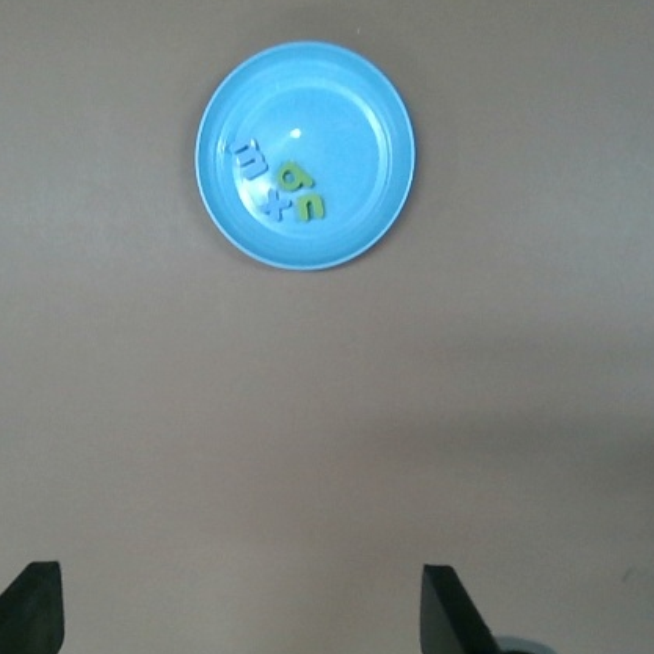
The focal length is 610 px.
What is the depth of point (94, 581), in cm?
66.0
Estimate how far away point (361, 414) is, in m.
0.611
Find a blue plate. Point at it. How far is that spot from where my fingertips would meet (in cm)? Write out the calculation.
Where the fingertips would meet: pixel (241, 598), depth ≈ 16.4 cm
Blue plate: pixel (303, 159), depth ≈ 57.1 cm
Ahead = object depth - fingertip depth = 57.1 - 16.4 = 40.7 cm
Right of the fingertips ≈ 3.3 cm
Down from the fingertips ≈ -26.0 cm
Distance = √(ahead² + right² + down²) = √(40.7² + 3.3² + (-26.0)²) = 48.4 cm
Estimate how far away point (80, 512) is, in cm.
64.7
